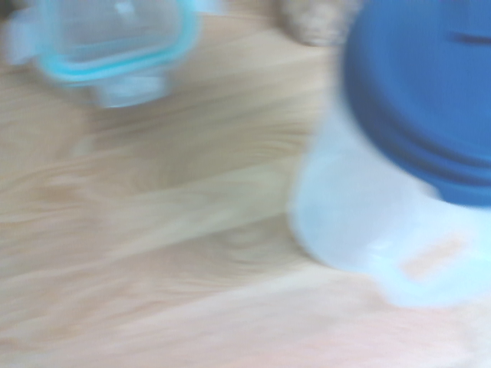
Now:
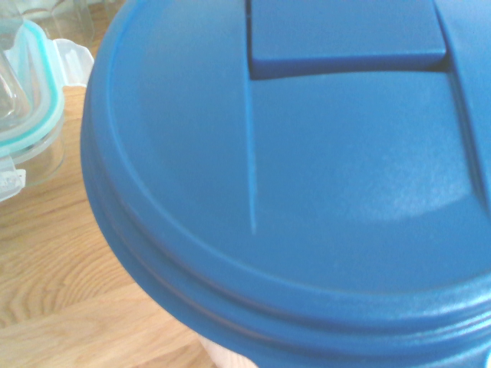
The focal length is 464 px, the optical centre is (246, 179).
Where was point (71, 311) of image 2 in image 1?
[191, 186]
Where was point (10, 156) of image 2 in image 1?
[157, 65]
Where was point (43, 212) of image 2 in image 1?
[165, 112]
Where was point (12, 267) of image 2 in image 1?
[146, 150]
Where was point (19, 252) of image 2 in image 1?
[150, 140]
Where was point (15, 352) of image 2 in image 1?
[153, 210]
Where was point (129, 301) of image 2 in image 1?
[232, 183]
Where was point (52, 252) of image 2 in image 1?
[174, 143]
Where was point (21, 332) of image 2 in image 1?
[156, 197]
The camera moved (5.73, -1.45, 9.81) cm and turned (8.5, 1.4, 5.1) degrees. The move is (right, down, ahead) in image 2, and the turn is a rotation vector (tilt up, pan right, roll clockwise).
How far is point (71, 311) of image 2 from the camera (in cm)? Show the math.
Match in image 1: (191, 186)
Lens distortion: small
Without the rotation = (191, 186) rotated by (-8.5, -1.4, -5.1) degrees = (183, 261)
Disparity in x = 183 - 71 = 112 px
Pixels from centre = 183 - 246 = -63 px
Depth = (focal length * move right - pixels from centre * move ahead) / disparity = (464 * 5.73 - (-63) * 9.81) / 112 = (2658.72 - (-618.03)) / 112 = 3276.75 / 112 = 29.3 cm
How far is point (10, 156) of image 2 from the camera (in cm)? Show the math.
Match in image 1: (157, 65)
Lens distortion: small
Without the rotation = (157, 65) rotated by (-8.5, -1.4, -5.1) degrees = (141, 144)
Disparity in x = 141 - 10 = 131 px
Pixels from centre = 141 - 246 = -105 px
Depth = (focal length * move right - pixels from centre * move ahead) / disparity = (464 * 5.73 - (-105) * 9.81) / 131 = (2658.72 - (-1030.05)) / 131 = 3688.77 / 131 = 28.2 cm
